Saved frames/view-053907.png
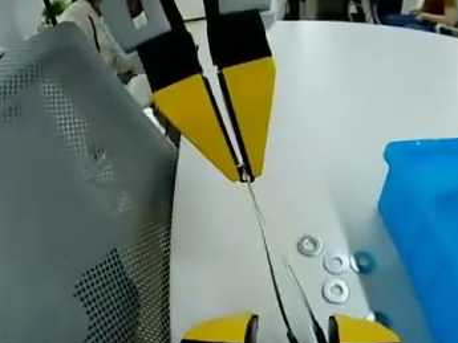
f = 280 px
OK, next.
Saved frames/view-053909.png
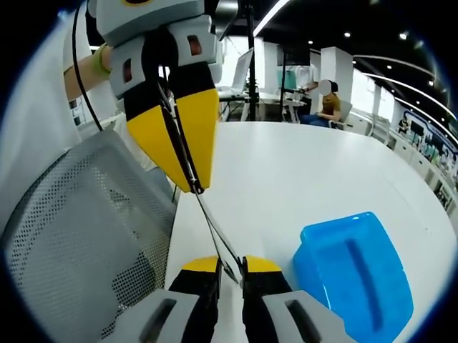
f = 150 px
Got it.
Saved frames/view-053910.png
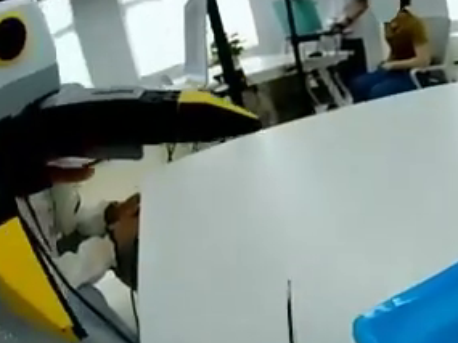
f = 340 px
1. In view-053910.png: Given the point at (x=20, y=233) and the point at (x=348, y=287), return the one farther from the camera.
The point at (x=348, y=287).
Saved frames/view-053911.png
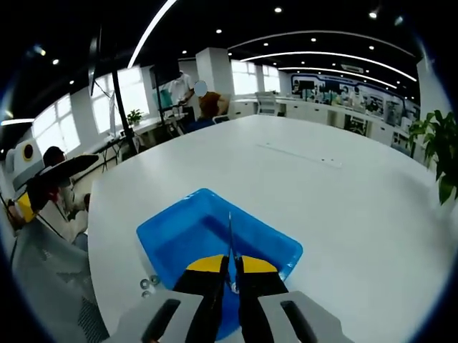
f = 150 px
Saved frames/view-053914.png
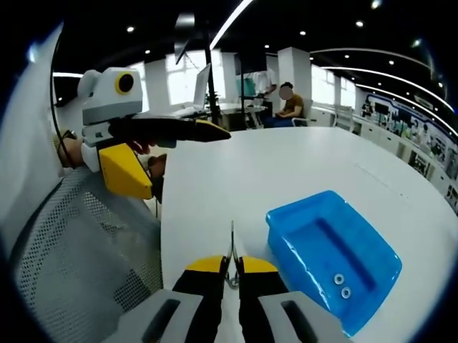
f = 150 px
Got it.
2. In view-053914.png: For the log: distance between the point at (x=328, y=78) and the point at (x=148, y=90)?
~5903 mm.
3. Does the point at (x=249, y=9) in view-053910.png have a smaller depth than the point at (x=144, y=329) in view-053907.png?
No.
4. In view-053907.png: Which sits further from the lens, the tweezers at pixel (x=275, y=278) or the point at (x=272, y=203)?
The point at (x=272, y=203).
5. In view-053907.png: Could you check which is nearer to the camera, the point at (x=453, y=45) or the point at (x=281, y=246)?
The point at (x=281, y=246).
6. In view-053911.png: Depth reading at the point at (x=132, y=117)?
~2225 mm.
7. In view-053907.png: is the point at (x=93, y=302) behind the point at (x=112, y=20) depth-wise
Yes.
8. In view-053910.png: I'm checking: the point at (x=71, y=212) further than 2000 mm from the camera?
No.
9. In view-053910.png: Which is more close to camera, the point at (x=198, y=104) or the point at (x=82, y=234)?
The point at (x=198, y=104).
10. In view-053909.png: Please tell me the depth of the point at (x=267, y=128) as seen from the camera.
~549 mm.
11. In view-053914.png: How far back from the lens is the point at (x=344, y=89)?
~3816 mm.
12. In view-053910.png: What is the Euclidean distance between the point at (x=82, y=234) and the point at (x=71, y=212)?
~78 mm.
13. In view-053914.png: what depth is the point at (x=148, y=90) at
~3033 mm.
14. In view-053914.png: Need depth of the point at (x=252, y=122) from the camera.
~2259 mm.
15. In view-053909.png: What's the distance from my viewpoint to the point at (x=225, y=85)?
~3350 mm.
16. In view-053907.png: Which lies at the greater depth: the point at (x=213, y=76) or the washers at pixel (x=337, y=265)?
The point at (x=213, y=76).
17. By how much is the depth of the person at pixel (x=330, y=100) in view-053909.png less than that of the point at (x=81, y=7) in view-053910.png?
2149 mm.
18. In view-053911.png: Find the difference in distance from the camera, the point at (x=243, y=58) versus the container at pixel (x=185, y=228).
~3697 mm.
